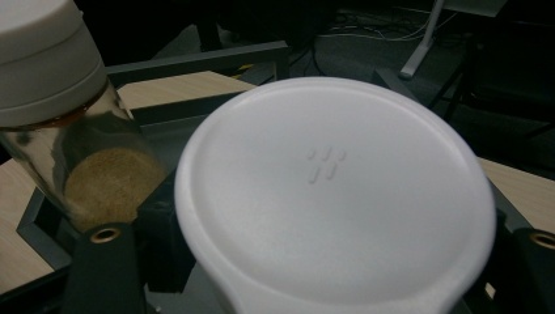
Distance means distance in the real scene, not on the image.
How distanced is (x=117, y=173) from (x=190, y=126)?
4.70 inches

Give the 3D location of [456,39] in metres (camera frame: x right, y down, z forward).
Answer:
(1.407, -0.919, 2.217)

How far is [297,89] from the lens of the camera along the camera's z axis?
0.092m

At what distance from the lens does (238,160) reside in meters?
0.078

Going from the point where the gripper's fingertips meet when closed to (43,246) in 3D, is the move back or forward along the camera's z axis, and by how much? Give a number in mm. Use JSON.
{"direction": "forward", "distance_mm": 53}

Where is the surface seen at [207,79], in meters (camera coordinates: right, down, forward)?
(-0.136, -0.152, 0.557)

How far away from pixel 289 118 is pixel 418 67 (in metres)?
2.230

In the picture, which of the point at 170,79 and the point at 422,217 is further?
the point at 170,79

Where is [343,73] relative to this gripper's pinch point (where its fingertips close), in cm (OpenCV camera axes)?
(45.3, -58.1, 185.8)

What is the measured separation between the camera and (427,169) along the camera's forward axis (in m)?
0.075

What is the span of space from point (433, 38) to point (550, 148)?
45.90 inches

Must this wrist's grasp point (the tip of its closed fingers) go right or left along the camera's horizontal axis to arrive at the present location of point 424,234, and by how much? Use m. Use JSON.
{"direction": "right", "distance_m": 0.025}

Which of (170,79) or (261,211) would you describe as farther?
(170,79)

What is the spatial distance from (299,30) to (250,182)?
216.2cm

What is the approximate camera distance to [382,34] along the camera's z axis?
2313 mm

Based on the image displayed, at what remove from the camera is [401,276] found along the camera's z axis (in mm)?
59

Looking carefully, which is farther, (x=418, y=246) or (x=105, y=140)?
(x=105, y=140)

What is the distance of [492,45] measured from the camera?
3.741ft

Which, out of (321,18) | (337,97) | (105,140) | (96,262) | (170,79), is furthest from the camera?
(321,18)

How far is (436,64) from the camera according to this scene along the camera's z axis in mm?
2018

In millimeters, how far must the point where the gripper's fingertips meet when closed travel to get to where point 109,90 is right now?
106

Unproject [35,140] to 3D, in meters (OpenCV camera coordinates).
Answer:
(-0.107, -0.007, 0.125)

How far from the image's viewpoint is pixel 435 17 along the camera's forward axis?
200.0 cm

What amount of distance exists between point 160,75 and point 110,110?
11.6 centimetres

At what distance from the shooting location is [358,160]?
0.077 metres

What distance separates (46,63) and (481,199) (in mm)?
152

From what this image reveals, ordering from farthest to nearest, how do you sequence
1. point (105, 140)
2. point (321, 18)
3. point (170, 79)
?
point (321, 18) → point (170, 79) → point (105, 140)
